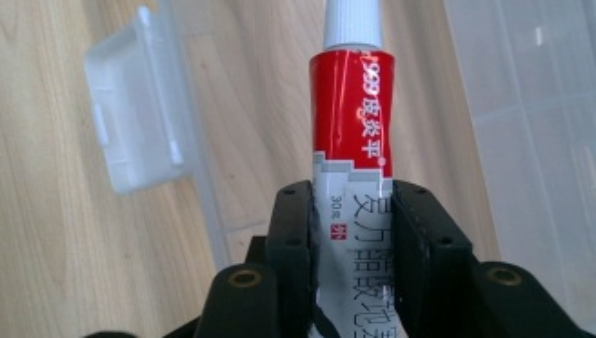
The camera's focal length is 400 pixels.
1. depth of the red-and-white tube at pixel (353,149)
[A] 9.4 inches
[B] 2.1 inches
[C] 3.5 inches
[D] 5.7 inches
C
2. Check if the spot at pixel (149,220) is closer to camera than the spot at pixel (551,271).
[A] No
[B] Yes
B
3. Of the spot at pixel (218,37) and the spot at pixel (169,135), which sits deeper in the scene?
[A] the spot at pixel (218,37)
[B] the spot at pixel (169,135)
A
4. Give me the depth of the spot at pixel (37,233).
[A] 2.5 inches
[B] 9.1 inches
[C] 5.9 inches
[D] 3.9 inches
B
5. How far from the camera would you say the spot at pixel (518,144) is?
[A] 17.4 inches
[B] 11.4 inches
B
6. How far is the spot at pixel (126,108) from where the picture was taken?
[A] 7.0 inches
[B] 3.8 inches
A
